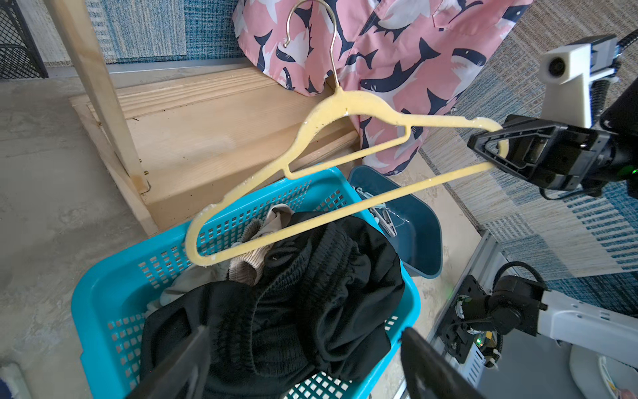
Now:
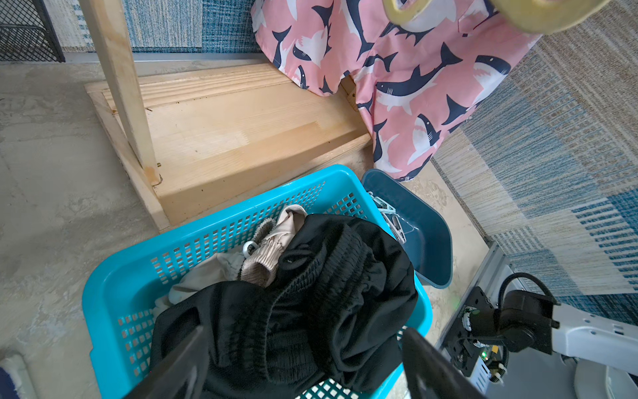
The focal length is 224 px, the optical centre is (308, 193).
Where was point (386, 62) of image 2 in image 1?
[367, 59]
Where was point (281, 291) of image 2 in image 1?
[266, 287]
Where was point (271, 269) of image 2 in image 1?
[257, 267]
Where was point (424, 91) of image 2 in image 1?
[406, 86]
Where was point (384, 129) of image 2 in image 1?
[370, 125]
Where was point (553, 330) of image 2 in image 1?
[541, 312]
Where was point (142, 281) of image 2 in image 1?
[132, 286]
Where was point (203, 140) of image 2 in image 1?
[190, 146]
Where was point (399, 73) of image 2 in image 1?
[381, 70]
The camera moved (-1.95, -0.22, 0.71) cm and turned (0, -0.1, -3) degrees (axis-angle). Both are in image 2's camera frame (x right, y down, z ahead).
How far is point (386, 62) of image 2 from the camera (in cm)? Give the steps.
In image 1: (367, 59)
Lens distortion: small, but non-square pixels can throw off triangulation
Depth: about 40.7 cm
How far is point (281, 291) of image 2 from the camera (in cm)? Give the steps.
In image 1: (266, 287)
Lens distortion: small, but non-square pixels can throw off triangulation
Depth: about 21.6 cm
